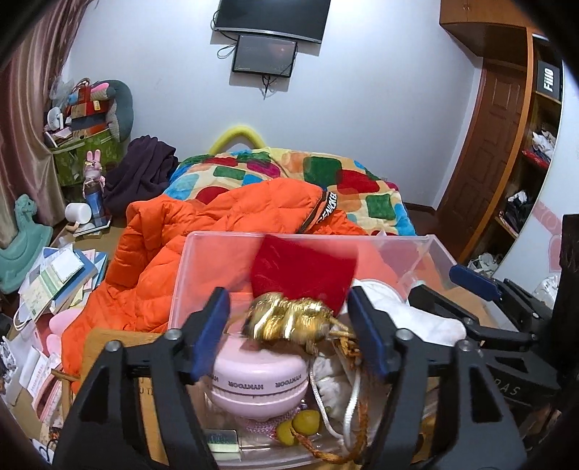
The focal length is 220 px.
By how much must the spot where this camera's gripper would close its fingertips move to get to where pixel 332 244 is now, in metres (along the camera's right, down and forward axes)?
(0.037, -0.026, 0.059)

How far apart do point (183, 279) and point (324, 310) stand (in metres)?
0.087

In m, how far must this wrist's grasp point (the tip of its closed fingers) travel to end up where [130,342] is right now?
0.152

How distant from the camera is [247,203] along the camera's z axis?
0.917 feet

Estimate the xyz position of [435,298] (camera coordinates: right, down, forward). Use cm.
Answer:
(9.2, 4.1, 11.4)

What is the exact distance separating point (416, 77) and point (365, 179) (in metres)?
1.470

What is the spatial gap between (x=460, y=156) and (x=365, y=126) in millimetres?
1187

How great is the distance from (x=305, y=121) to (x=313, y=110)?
100mm

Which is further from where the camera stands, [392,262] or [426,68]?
[426,68]

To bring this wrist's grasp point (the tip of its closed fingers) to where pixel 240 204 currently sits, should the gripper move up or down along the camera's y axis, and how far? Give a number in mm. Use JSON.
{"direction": "up", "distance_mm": 72}

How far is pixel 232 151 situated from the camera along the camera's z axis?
1.524m

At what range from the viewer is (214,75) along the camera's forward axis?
1166mm

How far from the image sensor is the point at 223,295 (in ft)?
0.347

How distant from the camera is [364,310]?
9.0 centimetres

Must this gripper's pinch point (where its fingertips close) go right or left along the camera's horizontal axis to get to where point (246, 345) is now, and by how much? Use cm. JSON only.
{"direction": "left", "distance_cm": 2.1}

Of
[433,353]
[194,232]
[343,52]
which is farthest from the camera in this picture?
[343,52]

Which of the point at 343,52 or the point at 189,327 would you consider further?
the point at 343,52

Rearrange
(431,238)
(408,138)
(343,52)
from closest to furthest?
(431,238) < (343,52) < (408,138)

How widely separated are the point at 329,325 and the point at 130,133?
1859mm

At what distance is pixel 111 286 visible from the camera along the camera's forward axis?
0.290m

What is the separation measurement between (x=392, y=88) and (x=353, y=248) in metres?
1.839

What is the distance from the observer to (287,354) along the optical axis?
0.095 m

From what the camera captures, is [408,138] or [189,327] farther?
[408,138]

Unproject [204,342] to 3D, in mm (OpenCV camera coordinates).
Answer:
(-34, 43, 76)

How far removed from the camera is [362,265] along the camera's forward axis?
0.215 metres

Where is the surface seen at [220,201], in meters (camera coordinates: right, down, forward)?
(-0.096, -0.045, 0.297)

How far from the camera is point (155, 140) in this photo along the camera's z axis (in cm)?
76.4
